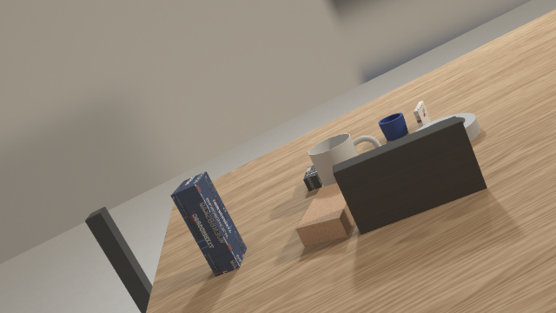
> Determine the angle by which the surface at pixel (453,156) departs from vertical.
0 degrees
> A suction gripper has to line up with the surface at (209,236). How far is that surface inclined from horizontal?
90 degrees
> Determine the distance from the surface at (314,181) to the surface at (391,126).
19 cm
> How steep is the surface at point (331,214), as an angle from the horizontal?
0 degrees
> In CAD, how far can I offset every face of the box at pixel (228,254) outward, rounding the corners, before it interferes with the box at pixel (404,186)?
19 cm
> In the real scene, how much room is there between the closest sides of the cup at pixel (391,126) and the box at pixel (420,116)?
3 cm
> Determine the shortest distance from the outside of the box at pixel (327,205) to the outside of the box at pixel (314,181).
9 cm
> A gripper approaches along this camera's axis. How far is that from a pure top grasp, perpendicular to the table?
77 degrees
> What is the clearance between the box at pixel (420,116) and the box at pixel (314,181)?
20 cm
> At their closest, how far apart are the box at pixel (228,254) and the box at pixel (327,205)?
11 cm
